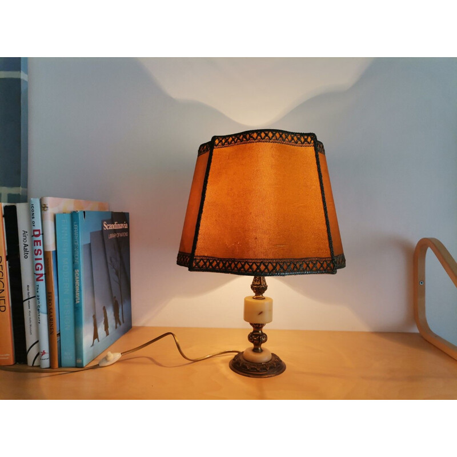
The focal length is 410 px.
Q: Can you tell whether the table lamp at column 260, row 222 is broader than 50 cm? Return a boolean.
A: false
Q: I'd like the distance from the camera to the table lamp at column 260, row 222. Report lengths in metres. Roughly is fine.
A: 0.69 m
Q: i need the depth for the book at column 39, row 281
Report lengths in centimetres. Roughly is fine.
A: 79 cm
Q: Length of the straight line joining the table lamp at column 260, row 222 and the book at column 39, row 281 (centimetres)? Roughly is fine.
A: 45 cm
